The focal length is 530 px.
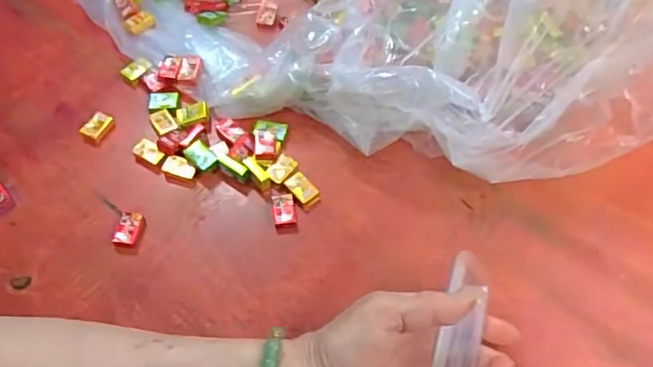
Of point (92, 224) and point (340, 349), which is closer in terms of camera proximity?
point (340, 349)

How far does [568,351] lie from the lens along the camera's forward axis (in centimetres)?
35.5

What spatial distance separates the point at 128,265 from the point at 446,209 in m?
0.24

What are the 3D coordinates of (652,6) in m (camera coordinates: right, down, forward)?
(0.222, -0.121, 0.369)

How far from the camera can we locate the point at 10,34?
498mm

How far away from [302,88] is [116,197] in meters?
0.17

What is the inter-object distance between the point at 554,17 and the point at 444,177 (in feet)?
0.45

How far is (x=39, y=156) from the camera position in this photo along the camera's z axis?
431mm

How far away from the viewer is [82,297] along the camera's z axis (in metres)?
0.37

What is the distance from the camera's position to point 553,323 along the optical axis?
36.2cm

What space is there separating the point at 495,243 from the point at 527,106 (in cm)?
10.0

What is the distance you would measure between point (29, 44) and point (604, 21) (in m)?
0.48

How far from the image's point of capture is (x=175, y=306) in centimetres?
36.9

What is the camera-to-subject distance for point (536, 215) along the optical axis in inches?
15.47

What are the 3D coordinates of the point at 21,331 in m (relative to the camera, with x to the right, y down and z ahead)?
(-0.170, 0.083, 0.287)

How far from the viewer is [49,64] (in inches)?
18.79

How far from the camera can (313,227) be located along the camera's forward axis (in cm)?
39.9

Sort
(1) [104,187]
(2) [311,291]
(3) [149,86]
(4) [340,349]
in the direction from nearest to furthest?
(4) [340,349] < (2) [311,291] < (1) [104,187] < (3) [149,86]

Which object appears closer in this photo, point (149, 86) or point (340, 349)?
point (340, 349)

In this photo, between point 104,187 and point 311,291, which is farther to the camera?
point 104,187

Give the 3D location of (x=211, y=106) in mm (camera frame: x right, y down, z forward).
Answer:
(-100, -67, 454)

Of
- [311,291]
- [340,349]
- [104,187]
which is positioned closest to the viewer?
[340,349]

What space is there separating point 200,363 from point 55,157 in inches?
9.53
